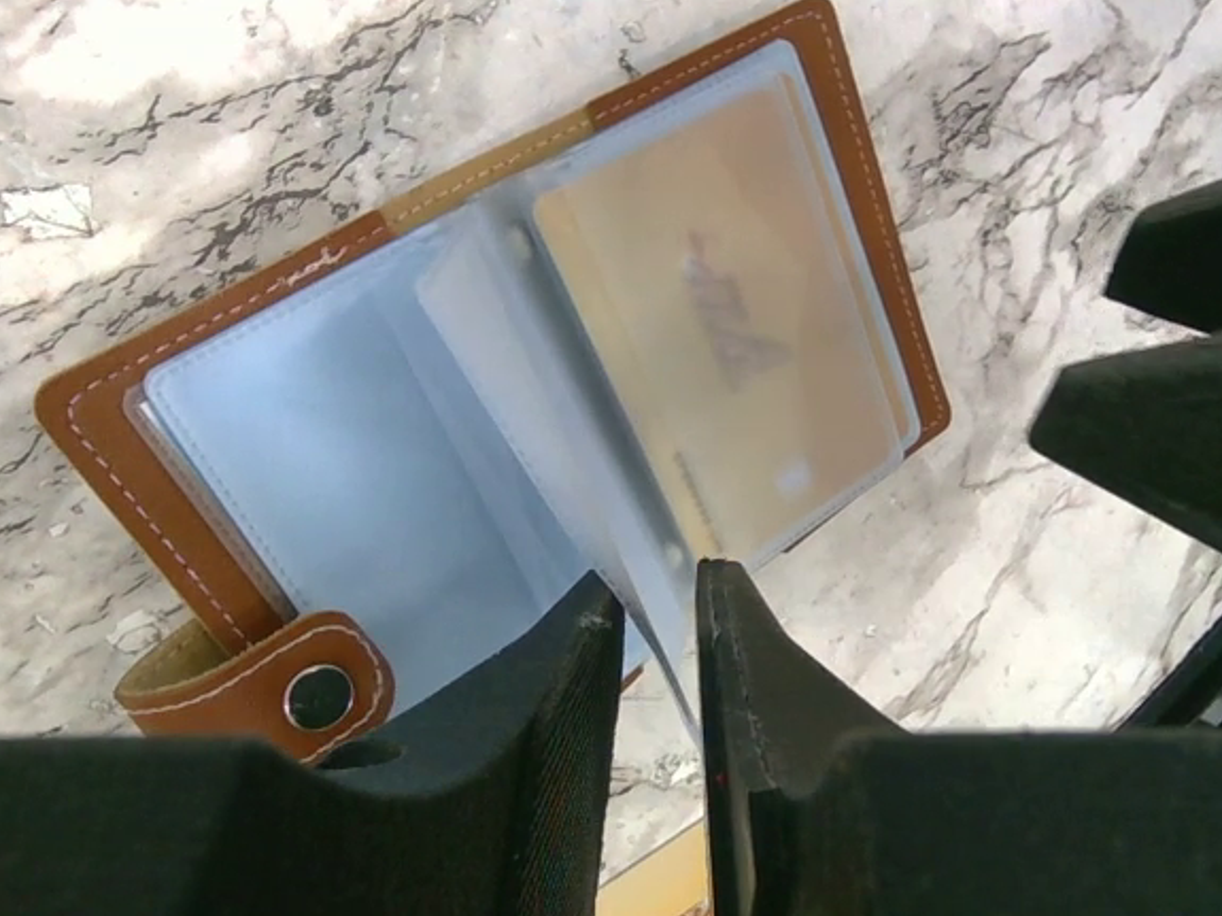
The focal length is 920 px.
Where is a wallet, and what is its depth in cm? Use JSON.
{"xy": [581, 368], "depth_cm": 16.9}
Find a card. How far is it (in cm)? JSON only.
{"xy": [687, 234], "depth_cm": 17.4}
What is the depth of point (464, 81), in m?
0.160
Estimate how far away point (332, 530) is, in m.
0.144
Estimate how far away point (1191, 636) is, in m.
0.311
